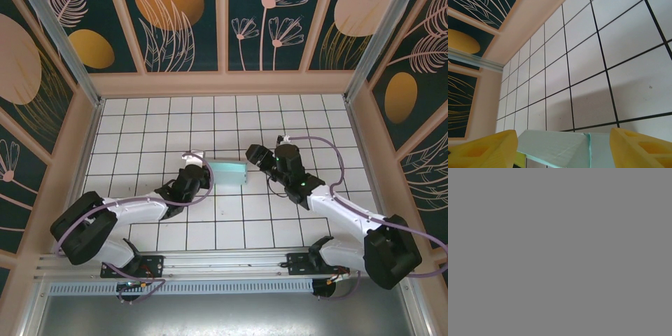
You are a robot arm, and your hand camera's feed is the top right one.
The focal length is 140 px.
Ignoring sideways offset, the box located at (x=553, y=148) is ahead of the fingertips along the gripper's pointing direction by 38 mm.
